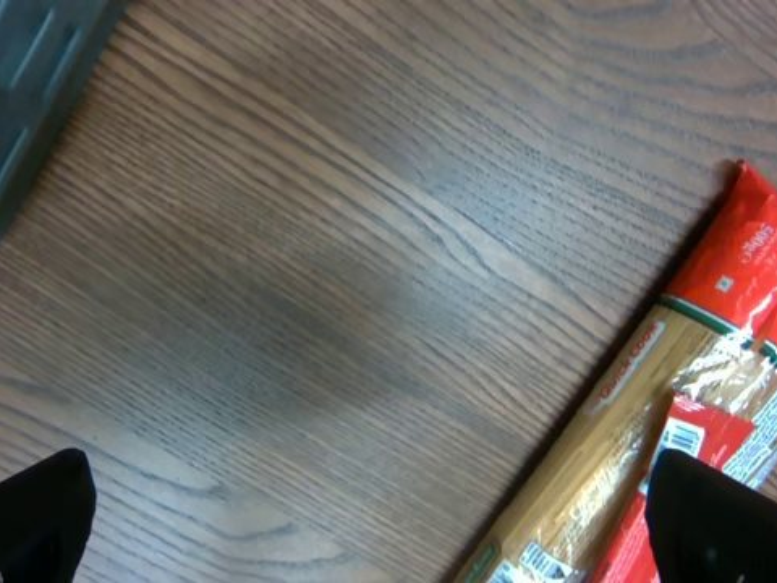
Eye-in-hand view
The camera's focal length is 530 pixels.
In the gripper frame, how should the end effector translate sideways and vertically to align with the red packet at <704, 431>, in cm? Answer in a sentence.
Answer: To line the gripper up with the red packet at <704, 431> in its own frame, it should move 13.6 cm right and 6.8 cm down.
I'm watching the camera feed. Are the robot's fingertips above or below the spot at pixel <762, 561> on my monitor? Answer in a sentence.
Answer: The robot's fingertips appear above the spot at pixel <762, 561> in the image.
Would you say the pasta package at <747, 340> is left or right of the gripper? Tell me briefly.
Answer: Right for the pasta package at <747, 340>.
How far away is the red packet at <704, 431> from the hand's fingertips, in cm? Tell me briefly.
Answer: Roughly 17.7 cm.
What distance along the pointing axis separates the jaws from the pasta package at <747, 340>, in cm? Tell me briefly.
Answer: Approx. 10.9 cm.
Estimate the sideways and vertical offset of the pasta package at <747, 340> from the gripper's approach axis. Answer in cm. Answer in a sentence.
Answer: Move the gripper 15.4 cm right and 3.7 cm down.
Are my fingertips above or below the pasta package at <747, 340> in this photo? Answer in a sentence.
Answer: In the photo, the fingertips are below the pasta package at <747, 340>.
